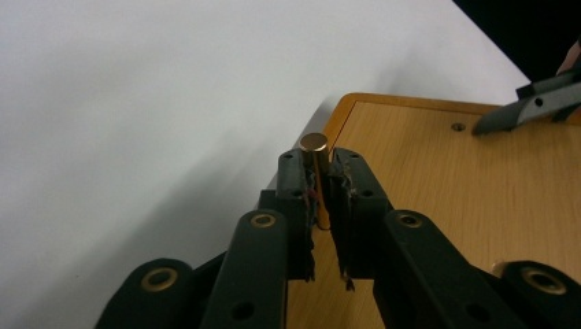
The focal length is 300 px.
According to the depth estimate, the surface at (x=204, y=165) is 12.5 centimetres from the camera.
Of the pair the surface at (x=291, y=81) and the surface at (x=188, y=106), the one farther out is the surface at (x=291, y=81).
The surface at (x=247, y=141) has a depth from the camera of 14.0 centimetres.
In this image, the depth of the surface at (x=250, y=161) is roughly 13.7 centimetres.
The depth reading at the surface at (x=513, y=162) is 11.7 centimetres.
